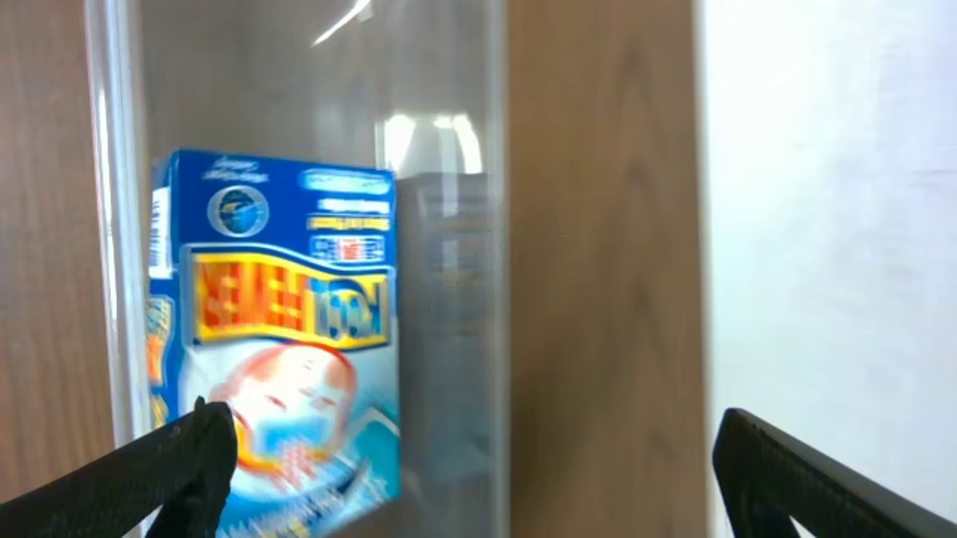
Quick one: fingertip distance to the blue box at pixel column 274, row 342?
14.4 cm.

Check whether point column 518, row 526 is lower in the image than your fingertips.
Yes.

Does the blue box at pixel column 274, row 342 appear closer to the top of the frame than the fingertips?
Yes.

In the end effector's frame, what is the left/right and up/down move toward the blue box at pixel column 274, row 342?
8.7 cm to the left / 4.6 cm down.

